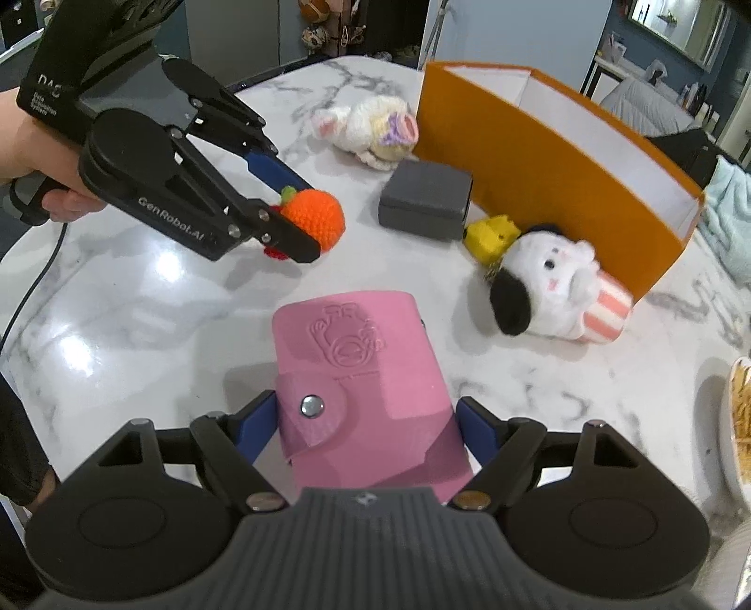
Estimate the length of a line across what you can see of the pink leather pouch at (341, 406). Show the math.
Actual span: about 6.5 cm
Edges: (279, 417), (445, 388)
Span in the image = sqrt((445 - 279)^2 + (417 - 388)^2) = 169 px
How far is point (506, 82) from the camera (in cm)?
36.4
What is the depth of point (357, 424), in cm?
12.1
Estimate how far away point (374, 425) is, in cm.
12.1
